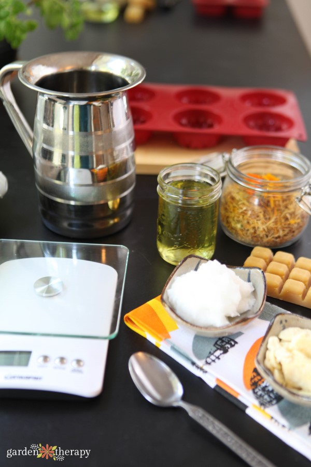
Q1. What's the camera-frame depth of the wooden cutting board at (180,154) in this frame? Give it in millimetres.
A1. 995 mm from the camera.

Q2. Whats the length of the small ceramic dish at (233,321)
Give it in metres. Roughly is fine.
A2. Roughly 0.10 m at its longest.

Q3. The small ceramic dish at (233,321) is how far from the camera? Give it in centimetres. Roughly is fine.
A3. The depth is 69 cm.

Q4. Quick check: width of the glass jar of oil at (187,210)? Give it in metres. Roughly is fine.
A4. About 0.06 m.

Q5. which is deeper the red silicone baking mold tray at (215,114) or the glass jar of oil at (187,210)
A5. Farther: the red silicone baking mold tray

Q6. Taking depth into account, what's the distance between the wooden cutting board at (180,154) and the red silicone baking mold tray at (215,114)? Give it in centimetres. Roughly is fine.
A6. About 8 cm apart.

